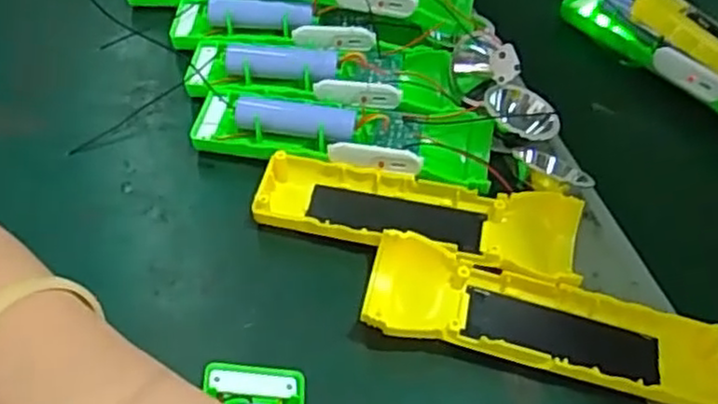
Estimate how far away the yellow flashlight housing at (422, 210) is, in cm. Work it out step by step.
Endpoints: (259, 183), (576, 239)
Actual size ~ 16.6 cm
Size in the image = sqrt((576 - 259)**2 + (239 - 183)**2) = 322 px
Focal length ~ 720 px
Depth = focal length * actual size / size in the image = 720 * 16.6 / 322 = 37.1 cm
